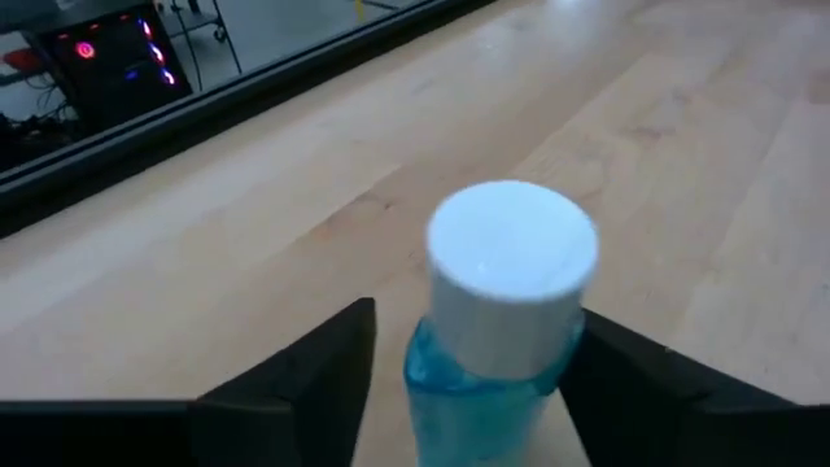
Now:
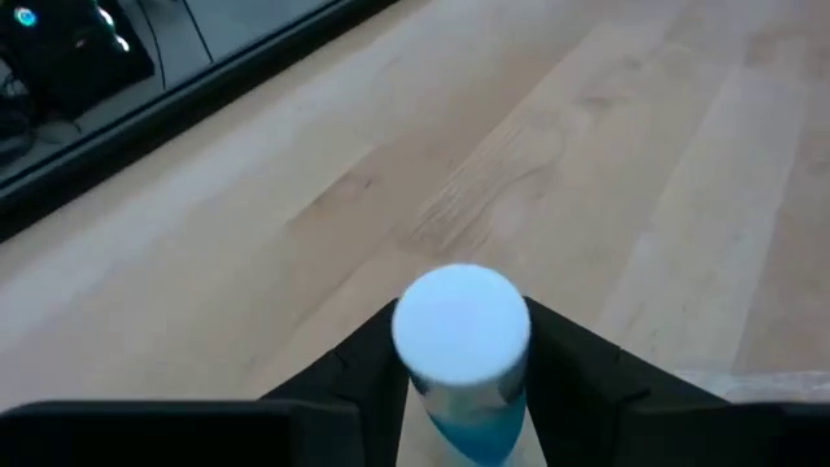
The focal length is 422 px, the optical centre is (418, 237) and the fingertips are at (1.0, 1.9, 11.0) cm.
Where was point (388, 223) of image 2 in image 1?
[407, 247]
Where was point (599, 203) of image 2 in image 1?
[653, 240]
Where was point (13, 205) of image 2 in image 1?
[17, 201]
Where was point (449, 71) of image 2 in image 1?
[483, 97]
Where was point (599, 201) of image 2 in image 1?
[653, 239]
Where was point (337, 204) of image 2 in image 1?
[354, 223]
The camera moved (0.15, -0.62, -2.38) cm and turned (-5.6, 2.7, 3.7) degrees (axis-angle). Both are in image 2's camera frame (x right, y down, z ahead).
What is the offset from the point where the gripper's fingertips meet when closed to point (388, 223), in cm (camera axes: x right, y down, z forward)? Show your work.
In image 1: (407, 247)
Lens distortion: small
With the camera's turn undone = (407, 247) rotated by (5.6, -2.7, -3.7) degrees = (386, 207)
Disparity in y = 207 − 223 = -16 px
Pixels from centre = 207 − 237 = -30 px
Depth = (focal length × move down − pixels from centre × move ahead) ÷ disparity = (422 × (-0.62) − (-30) × (-2.38)) ÷ (-16) = (-261.64 − 71.4) ÷ (-16) = -333.04 ÷ (-16) = 20.8 cm
Right of the camera = (x − centre x) × depth ÷ focal length = (388 − 418) × 20.8 ÷ 422 = -1.5 cm
Down from the camera = (y − centre y) × depth ÷ focal length = (223 − 237) × 20.8 ÷ 422 = -0.7 cm
Offset = (right, down, depth) − fingertips = (-1.5, -0.7, 20.8) − (1.0, 1.9, 11.0) = (-2.5, -2.6, 9.8) cm
Would the fingertips close on that exact spot? no
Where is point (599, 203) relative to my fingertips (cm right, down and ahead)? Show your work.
In image 1: (653, 240)
Lens distortion: small
With the camera's turn undone = (653, 240) rotated by (5.6, -2.7, -3.7) degrees = (627, 185)
Disparity in x = 627 − 599 = 28 px
Pixels from centre = 627 − 418 = 209 px
Depth = (focal length × move right − pixels from centre × move ahead) ÷ disparity = (422 × 0.15 − 209 × (-2.38)) ÷ 28 = (63.3 − (-497.42)) ÷ 28 = 560.72 ÷ 28 = 20.0 cm
Right of the camera ≈ 8.7 cm
Down from the camera ≈ -1.7 cm
Offset = (right, down, depth) − fingertips = (8.7, -1.7, 20.0) − (1.0, 1.9, 11.0) = (7.7, -3.6, 9.0) cm
Would the fingertips close on that exact spot? no
